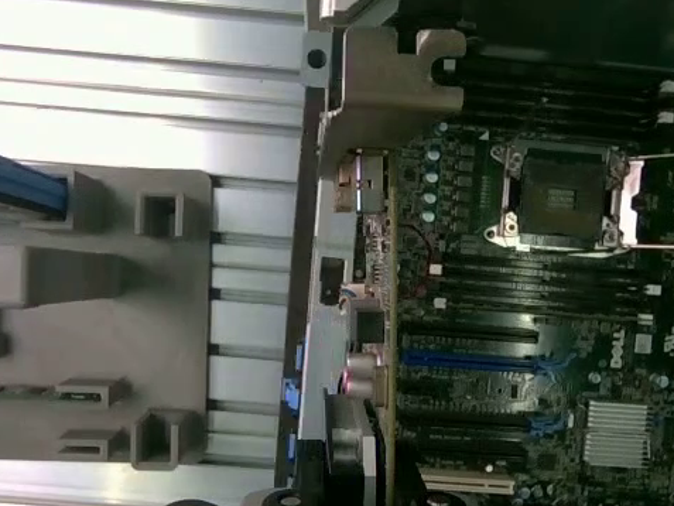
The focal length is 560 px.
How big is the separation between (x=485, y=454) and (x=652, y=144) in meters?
0.243

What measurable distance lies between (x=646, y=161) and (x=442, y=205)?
145 millimetres

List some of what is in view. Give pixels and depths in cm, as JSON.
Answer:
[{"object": "gpu", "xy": [353, 486], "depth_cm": 12.2}]

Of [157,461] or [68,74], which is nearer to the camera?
[157,461]

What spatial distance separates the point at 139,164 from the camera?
1.305ft

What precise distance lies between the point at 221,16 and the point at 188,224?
155mm

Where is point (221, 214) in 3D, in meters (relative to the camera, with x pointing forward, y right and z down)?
(0.398, -0.083, -0.027)

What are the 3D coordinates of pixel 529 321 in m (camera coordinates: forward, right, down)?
(0.382, 0.132, 0.047)

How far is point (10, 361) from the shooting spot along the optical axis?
15.04 inches

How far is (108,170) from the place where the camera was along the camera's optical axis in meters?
0.392

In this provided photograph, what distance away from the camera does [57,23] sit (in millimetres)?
402

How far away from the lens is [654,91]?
38.0 cm

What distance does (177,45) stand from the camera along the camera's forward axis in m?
0.403

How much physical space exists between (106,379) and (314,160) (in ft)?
0.687

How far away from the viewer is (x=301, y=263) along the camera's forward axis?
38.2 cm

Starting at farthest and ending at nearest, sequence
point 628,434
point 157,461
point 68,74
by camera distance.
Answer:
point 68,74
point 628,434
point 157,461

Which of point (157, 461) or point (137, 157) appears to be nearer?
point (157, 461)

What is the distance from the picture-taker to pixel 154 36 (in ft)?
1.324
